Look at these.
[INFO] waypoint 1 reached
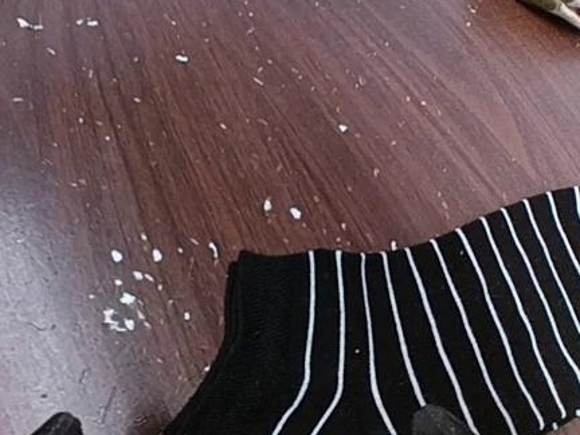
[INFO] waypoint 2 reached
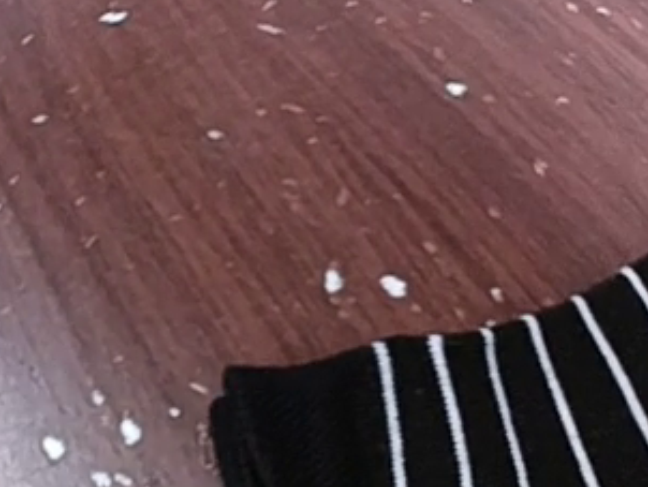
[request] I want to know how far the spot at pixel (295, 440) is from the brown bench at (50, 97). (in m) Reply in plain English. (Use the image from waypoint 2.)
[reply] Straight line: 0.08 metres.
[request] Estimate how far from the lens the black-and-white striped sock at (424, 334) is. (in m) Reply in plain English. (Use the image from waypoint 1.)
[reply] Depth: 0.14 metres.
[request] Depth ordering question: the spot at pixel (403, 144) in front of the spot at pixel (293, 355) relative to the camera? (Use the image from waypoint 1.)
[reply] no
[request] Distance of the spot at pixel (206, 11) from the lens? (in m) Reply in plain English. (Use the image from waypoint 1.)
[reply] The spot at pixel (206, 11) sits about 0.19 metres away.
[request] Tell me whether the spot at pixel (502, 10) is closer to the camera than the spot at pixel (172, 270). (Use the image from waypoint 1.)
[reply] no
